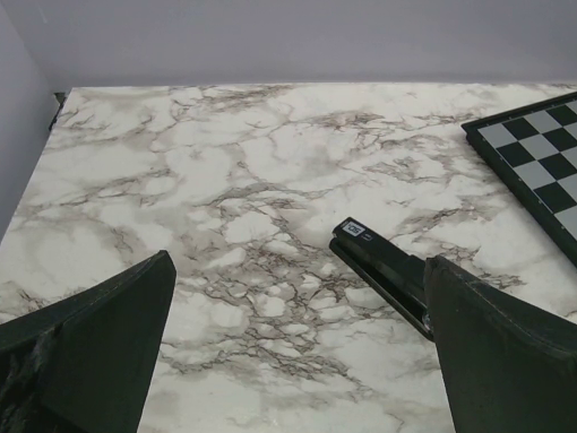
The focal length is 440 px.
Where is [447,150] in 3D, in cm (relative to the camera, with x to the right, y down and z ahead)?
(20.2, -8.3, 54.9)

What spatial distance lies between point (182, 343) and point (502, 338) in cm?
36.9

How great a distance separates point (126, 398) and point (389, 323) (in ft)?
1.103

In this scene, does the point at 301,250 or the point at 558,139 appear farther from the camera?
the point at 558,139

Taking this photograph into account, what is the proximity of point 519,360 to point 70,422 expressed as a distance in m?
0.088

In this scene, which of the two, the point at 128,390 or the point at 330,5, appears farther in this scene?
the point at 330,5

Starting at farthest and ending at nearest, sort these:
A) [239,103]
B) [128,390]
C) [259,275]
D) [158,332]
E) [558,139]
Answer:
[239,103], [558,139], [259,275], [158,332], [128,390]

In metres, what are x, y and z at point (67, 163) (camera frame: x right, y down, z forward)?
(-0.270, -0.065, 0.557)

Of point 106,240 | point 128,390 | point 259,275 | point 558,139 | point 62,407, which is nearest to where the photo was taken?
point 62,407

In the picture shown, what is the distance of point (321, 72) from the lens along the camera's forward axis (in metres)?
0.634

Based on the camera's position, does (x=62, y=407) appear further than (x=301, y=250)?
No

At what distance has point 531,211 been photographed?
479 mm

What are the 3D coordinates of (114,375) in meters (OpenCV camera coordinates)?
(-0.042, 0.038, 0.109)

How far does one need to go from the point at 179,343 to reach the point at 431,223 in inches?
11.40

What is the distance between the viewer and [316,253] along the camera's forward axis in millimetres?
466

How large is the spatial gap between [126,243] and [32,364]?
0.424 m

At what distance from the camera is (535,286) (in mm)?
434

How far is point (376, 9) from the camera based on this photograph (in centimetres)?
56.0

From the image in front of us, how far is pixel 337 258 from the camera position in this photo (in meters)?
0.463

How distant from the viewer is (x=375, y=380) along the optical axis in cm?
38.7

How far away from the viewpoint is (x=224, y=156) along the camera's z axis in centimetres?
55.5

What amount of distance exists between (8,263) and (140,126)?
0.227 metres

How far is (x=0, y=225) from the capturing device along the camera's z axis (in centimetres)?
53.4
